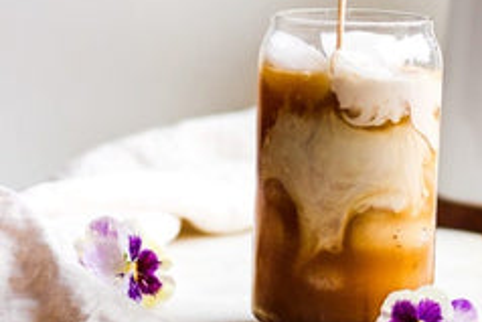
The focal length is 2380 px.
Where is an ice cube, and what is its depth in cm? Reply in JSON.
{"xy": [294, 53], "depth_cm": 95.4}
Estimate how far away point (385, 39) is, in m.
0.957
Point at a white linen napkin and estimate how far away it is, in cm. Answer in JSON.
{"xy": [161, 179], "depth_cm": 116.1}
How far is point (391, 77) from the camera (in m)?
0.948
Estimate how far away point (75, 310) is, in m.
0.943
